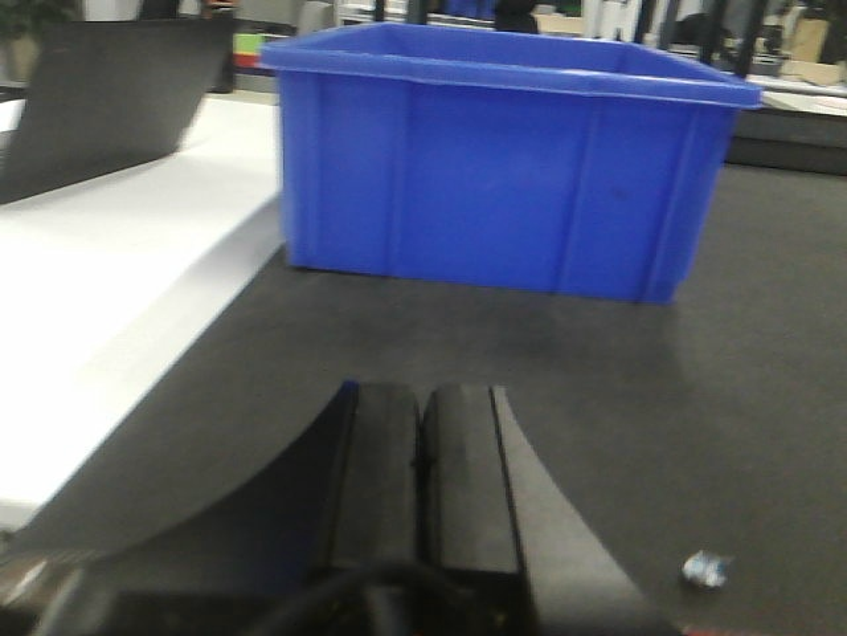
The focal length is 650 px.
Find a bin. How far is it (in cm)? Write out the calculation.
Position in the image: (502, 159)
Endpoints: (280, 136), (715, 180)
Apparent size = √((715 − 280)² + (180 − 136)²) = 437 px
Actual size ≈ 31.8 cm
Depth = focal length × actual size ÷ apparent size = 650 × 31.8 ÷ 437 = 47.3 cm
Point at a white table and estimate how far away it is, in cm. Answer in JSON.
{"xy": [119, 277], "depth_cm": 53.5}
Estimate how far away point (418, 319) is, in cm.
46.1
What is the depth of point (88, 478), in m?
0.311
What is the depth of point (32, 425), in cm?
35.0
